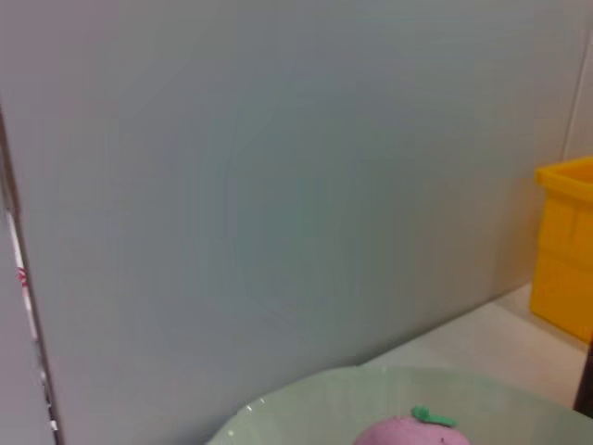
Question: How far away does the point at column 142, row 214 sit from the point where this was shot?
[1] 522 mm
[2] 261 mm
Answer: [2]

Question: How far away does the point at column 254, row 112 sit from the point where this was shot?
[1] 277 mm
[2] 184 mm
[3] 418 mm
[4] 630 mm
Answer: [1]

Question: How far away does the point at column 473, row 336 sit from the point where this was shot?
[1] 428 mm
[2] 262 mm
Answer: [1]

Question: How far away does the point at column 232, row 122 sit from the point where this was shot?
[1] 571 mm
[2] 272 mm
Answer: [2]

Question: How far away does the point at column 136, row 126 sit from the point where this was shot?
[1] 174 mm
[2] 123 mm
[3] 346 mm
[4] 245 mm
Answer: [4]

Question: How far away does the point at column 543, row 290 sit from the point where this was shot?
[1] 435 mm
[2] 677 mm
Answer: [1]

